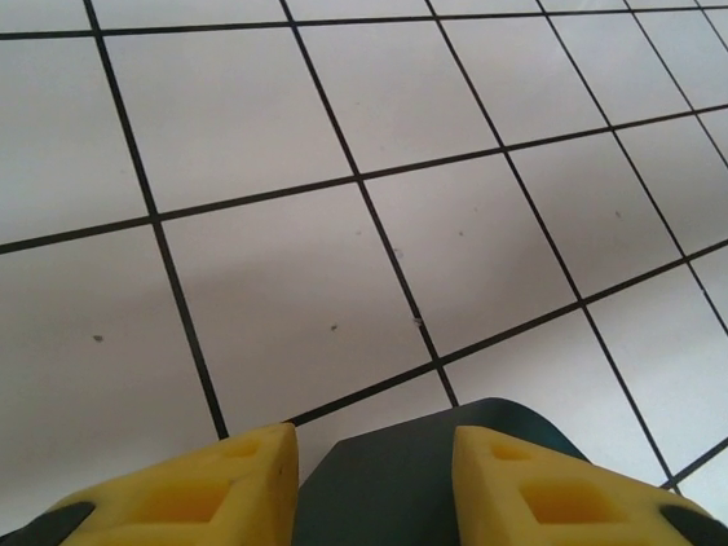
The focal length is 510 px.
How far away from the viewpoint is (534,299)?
0.271 metres

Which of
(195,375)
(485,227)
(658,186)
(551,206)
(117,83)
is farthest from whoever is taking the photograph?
(658,186)

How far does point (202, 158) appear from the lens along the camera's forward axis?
0.235 metres

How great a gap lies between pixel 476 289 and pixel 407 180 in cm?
6.7

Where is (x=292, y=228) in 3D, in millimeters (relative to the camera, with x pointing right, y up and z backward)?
(-33, 21, -238)

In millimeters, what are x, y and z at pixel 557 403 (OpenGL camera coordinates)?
(96, -65, -254)

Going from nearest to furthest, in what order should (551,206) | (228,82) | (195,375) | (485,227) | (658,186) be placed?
(195,375) < (228,82) < (485,227) < (551,206) < (658,186)

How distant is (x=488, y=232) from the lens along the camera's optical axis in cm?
27.7

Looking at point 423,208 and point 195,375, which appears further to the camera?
point 423,208

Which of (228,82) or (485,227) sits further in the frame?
(485,227)

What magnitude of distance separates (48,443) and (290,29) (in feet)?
0.755

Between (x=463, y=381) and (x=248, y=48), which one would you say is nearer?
(x=463, y=381)

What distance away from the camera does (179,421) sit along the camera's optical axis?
19.4 cm

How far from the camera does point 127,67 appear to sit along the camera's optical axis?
0.238 meters

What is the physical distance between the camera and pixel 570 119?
33.5 centimetres

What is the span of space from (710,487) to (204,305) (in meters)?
0.273

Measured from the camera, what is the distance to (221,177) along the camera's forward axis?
0.235 metres

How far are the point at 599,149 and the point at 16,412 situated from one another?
34.3 cm

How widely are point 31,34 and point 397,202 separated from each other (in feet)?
0.609

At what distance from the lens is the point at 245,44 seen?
10.48 inches

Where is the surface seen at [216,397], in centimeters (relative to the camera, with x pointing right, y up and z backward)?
(-5.8, -4.9, -20.1)

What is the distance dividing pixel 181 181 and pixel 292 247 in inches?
2.25

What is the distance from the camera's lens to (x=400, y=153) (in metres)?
0.275
